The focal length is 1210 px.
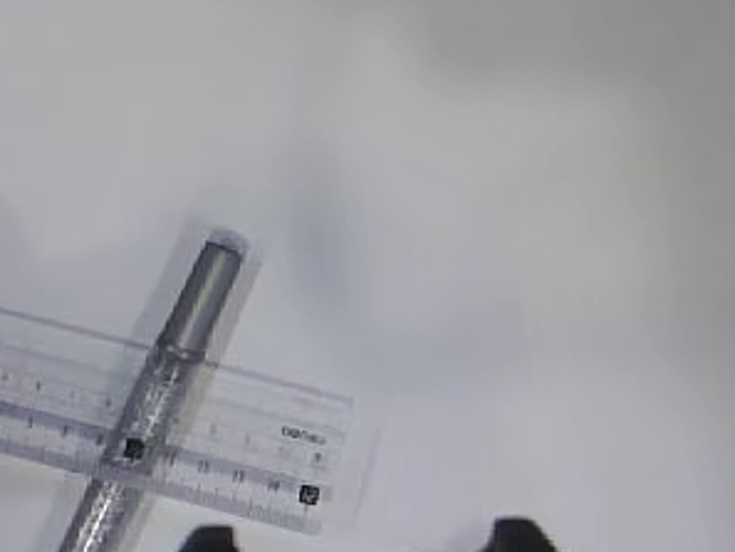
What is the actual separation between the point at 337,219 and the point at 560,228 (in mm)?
62

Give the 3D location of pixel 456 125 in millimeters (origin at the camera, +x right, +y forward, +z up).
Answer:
(25, 338, 42)

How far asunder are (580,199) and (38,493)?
177 millimetres

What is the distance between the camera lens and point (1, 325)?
13.90 inches

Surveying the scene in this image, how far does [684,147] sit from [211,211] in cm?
13.2

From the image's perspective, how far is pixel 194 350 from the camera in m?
0.339

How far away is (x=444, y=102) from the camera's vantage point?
0.338m

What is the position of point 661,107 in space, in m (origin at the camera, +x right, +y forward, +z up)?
(0.080, 0.331, 0.046)

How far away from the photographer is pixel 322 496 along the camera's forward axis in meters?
0.343

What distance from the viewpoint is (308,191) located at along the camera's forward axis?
34.3cm

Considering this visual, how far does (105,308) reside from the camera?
351 mm

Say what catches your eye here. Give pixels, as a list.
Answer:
- clear ruler [68,394]

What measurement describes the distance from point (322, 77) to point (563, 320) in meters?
0.095

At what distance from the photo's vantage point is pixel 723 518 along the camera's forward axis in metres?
0.330

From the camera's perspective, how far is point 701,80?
0.330 metres
